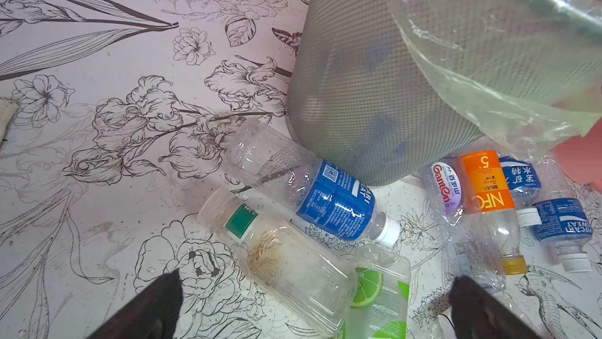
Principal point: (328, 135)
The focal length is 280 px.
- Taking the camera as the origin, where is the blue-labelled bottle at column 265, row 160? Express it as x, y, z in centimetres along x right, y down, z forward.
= -6.3, 3.0, 34.2
